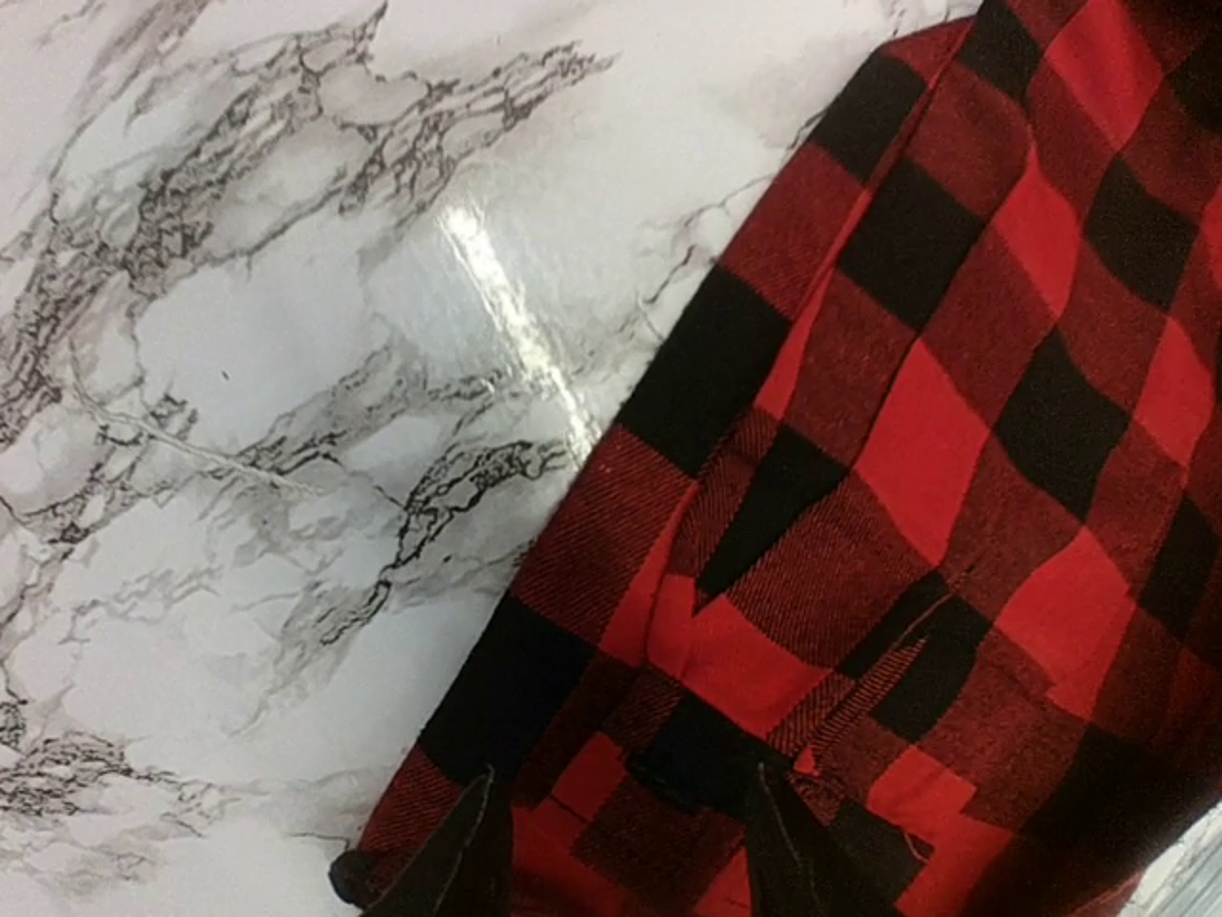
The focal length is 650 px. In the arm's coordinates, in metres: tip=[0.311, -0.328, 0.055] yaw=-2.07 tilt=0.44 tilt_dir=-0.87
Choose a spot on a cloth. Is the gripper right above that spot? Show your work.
Cloth: at (881, 549)
Spot straight below the gripper: (600, 719)
Gap right in the picture ≈ 0.061 m
Gap up in the picture ≈ 0.034 m
Picture right, in the arm's axes = (cos(yaw), sin(yaw)) = (cos(-2.07), sin(-2.07)) = (-0.479, -0.878)
Picture up, in the arm's axes = (-sin(yaw), cos(yaw)) = (0.878, -0.479)
Move = gap right · picture right + gap up · picture up = 0.061 · (-0.479, -0.878) + 0.034 · (0.878, -0.479) = (0.001, -0.070) m
New position = tip + move = (0.311, -0.328) + (0.001, -0.070) = (0.312, -0.398) m
Length of the move = √(0.001² + (-0.070)²) = 0.070 m
Lined up (within 0.02 m)? 0.070 ≥ 0.02, so no
